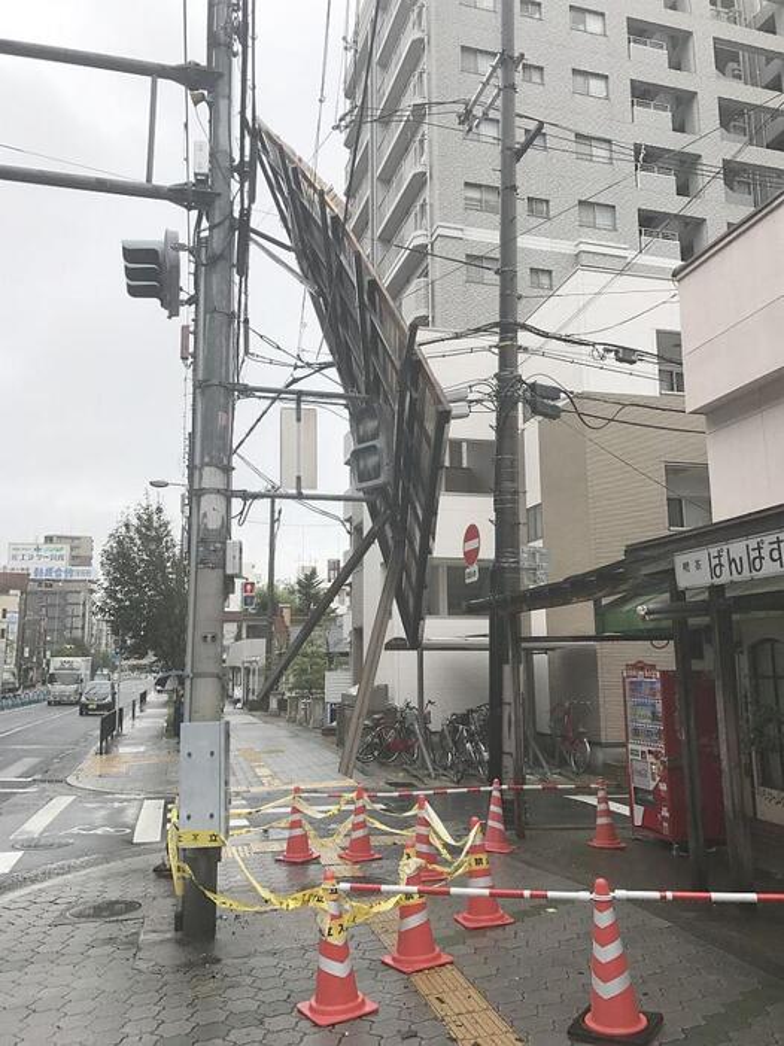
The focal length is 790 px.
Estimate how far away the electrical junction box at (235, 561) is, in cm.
680.5
